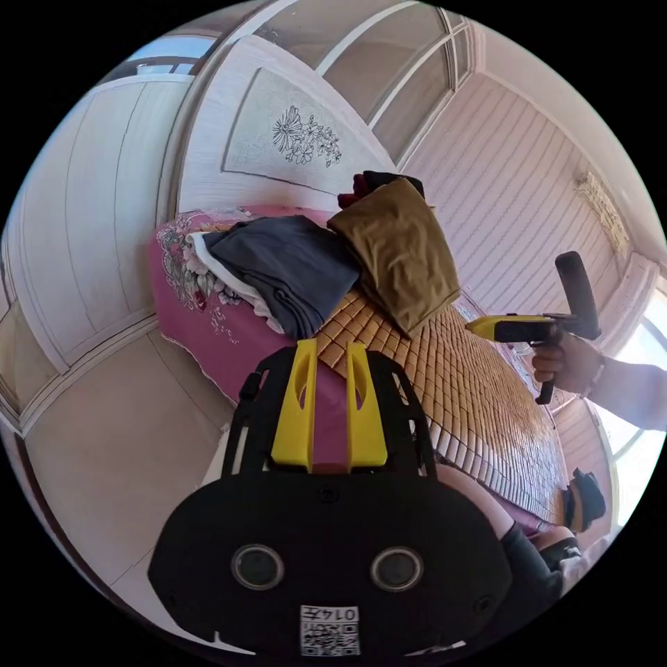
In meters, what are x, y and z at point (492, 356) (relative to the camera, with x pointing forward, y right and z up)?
(0.790, 0.783, -0.080)

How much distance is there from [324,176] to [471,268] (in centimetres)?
184.9

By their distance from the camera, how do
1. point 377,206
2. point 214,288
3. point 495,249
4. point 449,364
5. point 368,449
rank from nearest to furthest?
point 368,449 < point 214,288 < point 377,206 < point 449,364 < point 495,249

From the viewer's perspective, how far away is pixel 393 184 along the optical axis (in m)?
0.345

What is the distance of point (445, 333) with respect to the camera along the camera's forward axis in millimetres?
596

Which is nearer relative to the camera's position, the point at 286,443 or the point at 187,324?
the point at 286,443

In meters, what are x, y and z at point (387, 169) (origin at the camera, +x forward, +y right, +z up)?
(1.186, 0.414, 1.382)

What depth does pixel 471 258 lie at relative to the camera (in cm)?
171.8

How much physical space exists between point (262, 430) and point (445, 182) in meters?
2.518

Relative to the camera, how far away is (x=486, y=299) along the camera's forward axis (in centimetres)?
180.6

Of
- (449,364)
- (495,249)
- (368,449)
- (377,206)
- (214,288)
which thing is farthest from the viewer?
(495,249)

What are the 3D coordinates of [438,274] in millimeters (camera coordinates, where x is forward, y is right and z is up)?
(420, 246, 160)

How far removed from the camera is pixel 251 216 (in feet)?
1.583

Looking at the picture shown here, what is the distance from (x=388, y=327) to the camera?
414 mm

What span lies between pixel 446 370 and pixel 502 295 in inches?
83.62

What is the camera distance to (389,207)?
1.202 feet

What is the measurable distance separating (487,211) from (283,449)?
252.7 cm

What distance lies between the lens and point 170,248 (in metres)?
0.310

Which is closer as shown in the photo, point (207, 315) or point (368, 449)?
point (368, 449)

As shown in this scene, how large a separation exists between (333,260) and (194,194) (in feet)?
1.404

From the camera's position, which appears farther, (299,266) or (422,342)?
(422,342)

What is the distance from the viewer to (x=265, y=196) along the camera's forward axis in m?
0.559

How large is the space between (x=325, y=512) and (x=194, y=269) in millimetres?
406
